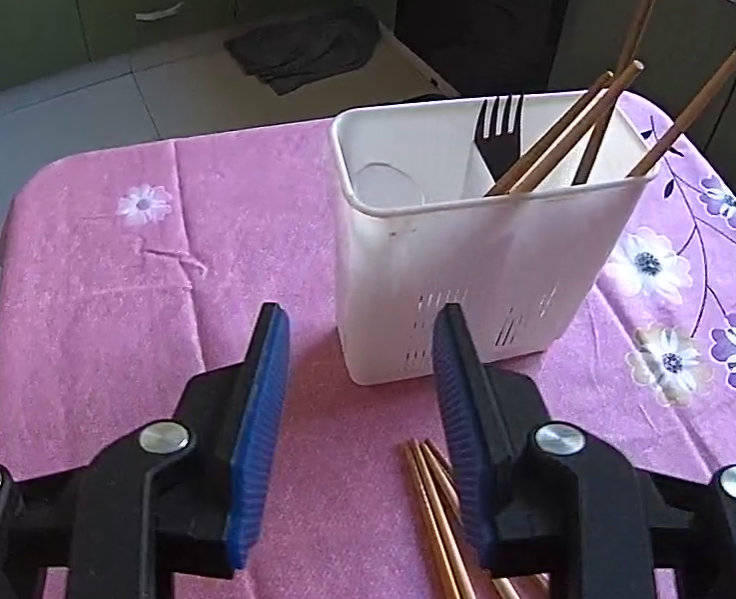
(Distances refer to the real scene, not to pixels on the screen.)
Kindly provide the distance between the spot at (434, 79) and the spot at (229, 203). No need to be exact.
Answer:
roughly 1434 millimeters
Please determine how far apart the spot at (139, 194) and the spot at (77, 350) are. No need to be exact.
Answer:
roughly 139 millimeters
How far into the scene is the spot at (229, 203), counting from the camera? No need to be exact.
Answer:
roughly 440 millimeters
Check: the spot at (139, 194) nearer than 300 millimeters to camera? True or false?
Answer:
false
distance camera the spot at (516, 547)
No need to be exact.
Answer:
roughly 75 millimeters
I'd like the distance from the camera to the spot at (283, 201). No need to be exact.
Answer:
roughly 445 millimeters
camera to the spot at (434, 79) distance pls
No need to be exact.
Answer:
roughly 1720 millimeters
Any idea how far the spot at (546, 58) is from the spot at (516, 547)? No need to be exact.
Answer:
roughly 1304 millimeters
